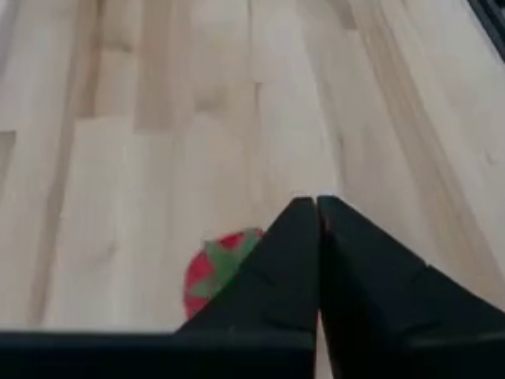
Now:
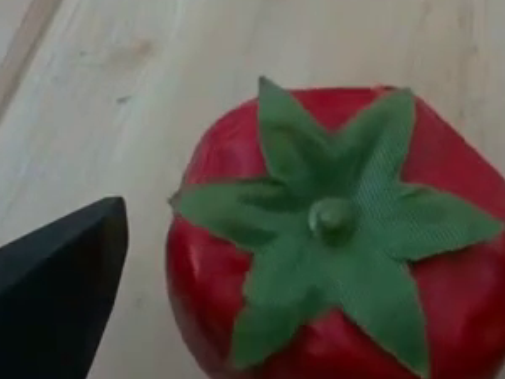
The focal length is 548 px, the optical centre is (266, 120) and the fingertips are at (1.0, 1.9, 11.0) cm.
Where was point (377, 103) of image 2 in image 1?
[245, 236]
